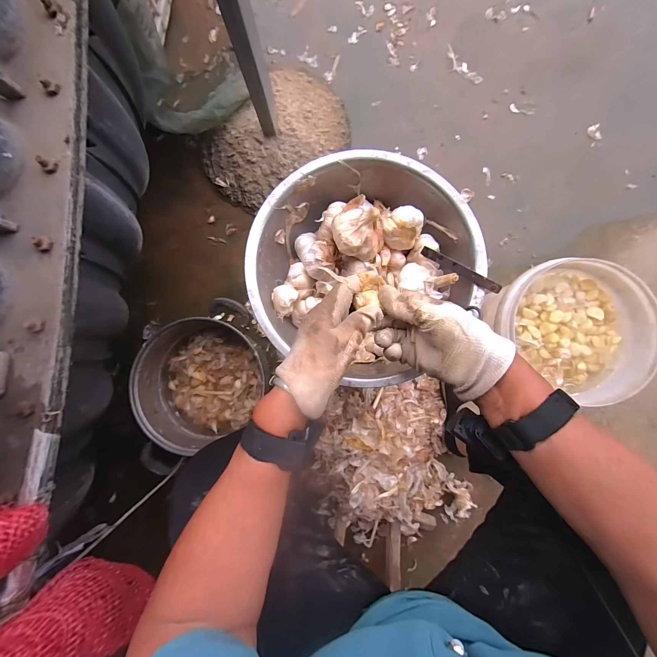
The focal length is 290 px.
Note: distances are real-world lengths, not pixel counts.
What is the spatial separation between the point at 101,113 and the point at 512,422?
62.2cm

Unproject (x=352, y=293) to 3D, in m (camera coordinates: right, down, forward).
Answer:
(0.024, -0.036, 0.293)

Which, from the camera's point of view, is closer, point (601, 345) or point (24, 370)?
point (24, 370)

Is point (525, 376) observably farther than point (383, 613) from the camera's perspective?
No

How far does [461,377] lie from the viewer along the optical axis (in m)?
0.277

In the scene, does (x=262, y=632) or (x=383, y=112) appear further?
(x=383, y=112)

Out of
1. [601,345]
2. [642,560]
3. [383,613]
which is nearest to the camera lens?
[642,560]

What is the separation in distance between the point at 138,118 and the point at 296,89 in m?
0.420

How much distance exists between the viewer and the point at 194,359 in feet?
2.299

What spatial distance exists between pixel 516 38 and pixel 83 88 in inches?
41.17

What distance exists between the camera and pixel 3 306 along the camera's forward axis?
0.283 meters

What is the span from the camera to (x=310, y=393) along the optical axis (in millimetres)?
253

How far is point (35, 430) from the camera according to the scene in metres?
0.281

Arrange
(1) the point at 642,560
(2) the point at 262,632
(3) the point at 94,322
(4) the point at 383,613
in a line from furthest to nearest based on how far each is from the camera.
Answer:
(3) the point at 94,322 → (4) the point at 383,613 → (2) the point at 262,632 → (1) the point at 642,560

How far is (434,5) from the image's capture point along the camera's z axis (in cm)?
77.7

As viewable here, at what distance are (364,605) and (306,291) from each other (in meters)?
0.400

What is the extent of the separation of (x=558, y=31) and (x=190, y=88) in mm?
1005

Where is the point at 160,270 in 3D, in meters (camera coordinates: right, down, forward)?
(-0.450, -0.155, 0.779)

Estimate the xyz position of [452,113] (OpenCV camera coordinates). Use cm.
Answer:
(33.2, -57.6, 77.1)

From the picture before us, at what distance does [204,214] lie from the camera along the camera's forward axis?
30.63 inches

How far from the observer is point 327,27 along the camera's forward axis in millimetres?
781

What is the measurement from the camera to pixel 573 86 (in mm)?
762

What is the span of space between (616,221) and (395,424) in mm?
820
